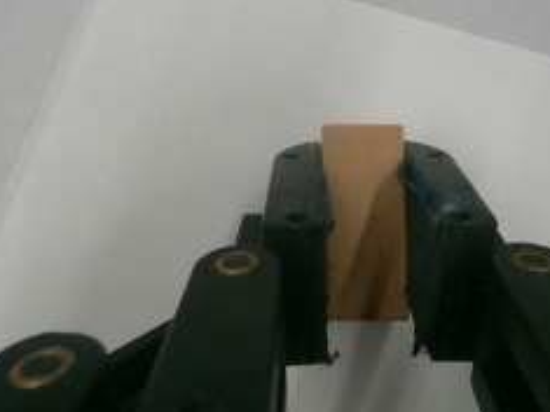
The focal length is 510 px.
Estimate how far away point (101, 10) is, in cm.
12.1
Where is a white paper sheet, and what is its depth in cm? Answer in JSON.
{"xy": [221, 59], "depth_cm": 11.9}
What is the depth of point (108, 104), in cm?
11.8
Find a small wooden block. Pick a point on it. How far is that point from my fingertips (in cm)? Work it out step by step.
Where the fingertips would meet: pixel (355, 198), depth ≈ 10.8 cm
Small wooden block: pixel (361, 146), depth ≈ 10.1 cm
Forward = object depth - fingertip depth = 10.1 - 10.8 = -0.7 cm
Right of the fingertips ≈ 0.1 cm
Down from the fingertips ≈ -1.0 cm
Straight-line distance = sqrt(forward^2 + right^2 + down^2) = sqrt((-0.7)^2 + 0.1^2 + (-1.0)^2) = 1.2 cm
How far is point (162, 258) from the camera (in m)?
0.11
